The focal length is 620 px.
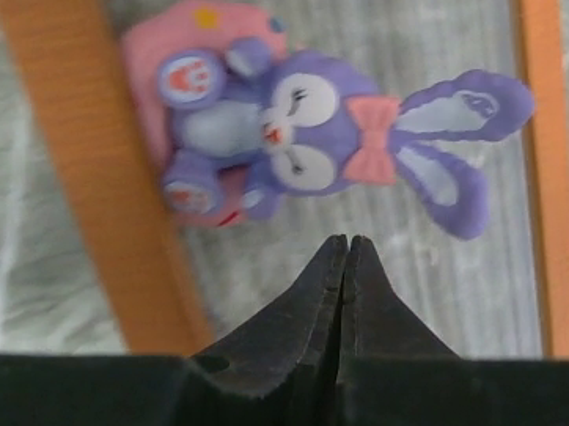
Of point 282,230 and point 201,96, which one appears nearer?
point 201,96

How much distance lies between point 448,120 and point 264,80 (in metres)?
0.045

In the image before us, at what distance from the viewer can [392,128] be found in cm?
14.1

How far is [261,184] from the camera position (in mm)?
158

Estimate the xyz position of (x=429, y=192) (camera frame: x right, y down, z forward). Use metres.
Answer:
(0.034, -0.005, 0.140)

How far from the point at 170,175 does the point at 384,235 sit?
4.12 inches

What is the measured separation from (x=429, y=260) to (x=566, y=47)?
11.8cm

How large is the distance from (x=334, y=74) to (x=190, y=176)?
0.042m

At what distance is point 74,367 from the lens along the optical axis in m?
0.037

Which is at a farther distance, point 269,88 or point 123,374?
point 269,88

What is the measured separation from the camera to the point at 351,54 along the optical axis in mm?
205

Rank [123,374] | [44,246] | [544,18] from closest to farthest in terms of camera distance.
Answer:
[123,374]
[44,246]
[544,18]

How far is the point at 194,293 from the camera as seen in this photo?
17.9 centimetres

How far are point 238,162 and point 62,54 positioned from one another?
46 millimetres

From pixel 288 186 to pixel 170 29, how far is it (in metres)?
0.047

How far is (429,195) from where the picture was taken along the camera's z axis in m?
0.140

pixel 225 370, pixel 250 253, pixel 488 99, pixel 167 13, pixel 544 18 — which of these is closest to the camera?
pixel 225 370

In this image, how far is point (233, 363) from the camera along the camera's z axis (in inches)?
3.02

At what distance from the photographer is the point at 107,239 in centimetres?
15.9

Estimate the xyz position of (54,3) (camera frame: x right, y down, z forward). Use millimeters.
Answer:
(-49, -45, 137)

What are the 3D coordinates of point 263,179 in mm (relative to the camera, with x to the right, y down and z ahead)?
(-5, -8, 158)

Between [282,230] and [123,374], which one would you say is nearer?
[123,374]

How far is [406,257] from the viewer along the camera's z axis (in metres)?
0.242
